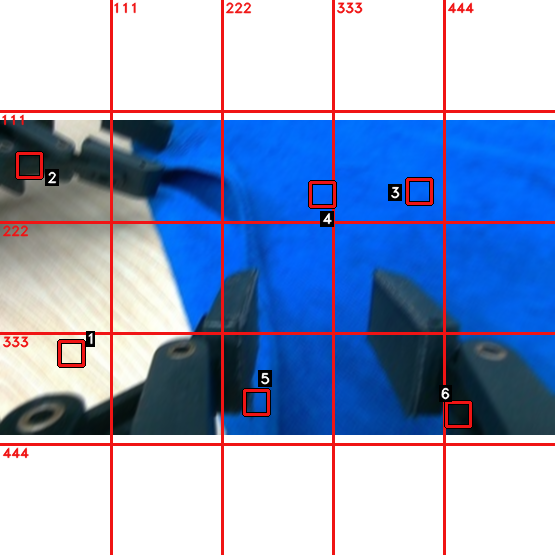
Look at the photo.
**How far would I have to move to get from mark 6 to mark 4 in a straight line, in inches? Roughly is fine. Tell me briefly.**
They're about 6 inches apart.

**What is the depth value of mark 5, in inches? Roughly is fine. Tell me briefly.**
Depth: 5 inches.

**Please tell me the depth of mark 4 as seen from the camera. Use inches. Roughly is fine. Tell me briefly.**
Roughly 8 inches from the viewpoint.

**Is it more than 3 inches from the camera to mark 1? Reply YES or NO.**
YES

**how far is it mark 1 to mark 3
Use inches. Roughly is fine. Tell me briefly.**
8 inches or so.

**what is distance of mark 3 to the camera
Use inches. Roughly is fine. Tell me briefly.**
Somewhere near 7 inches.

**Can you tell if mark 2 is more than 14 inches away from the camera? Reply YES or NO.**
NO

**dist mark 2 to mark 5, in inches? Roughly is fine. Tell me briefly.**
Just about 6 inches.

